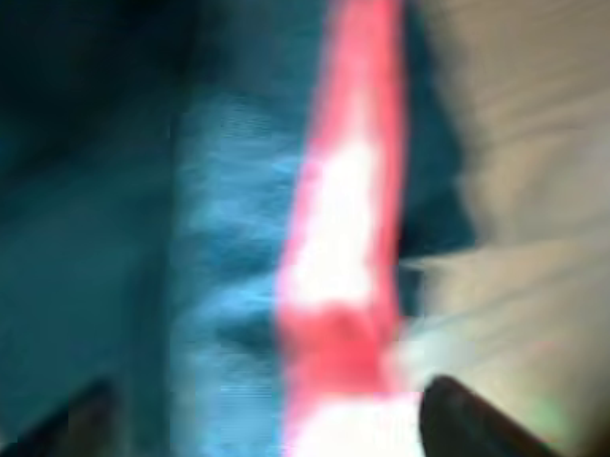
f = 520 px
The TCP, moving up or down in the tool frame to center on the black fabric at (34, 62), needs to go 4cm up.
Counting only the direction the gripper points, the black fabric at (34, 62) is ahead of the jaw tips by 11cm.
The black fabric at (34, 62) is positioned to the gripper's left.
